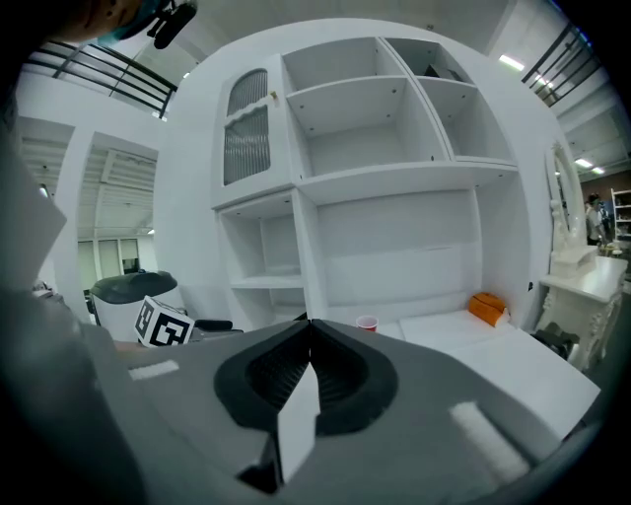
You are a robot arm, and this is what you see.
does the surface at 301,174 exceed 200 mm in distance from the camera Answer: yes
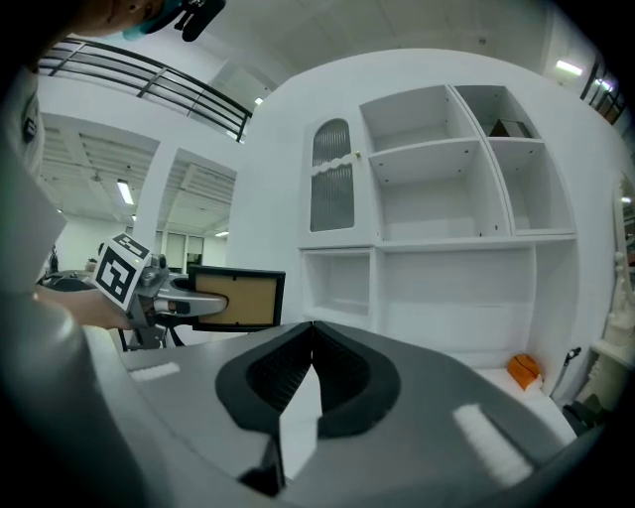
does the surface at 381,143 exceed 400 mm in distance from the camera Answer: yes
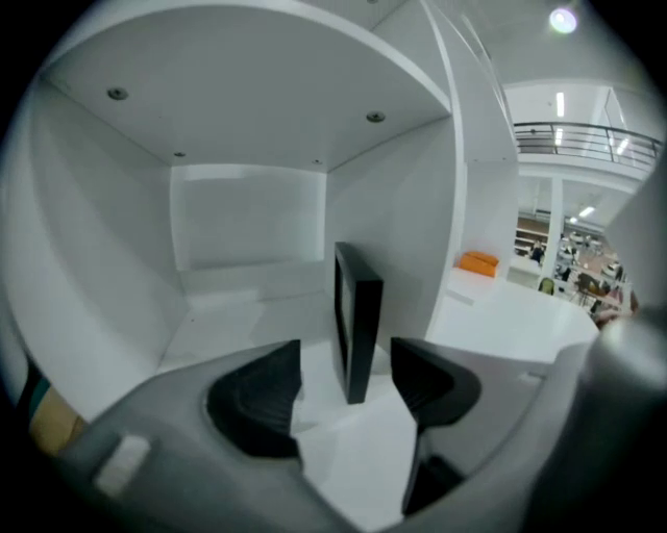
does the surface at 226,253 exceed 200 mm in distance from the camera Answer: yes
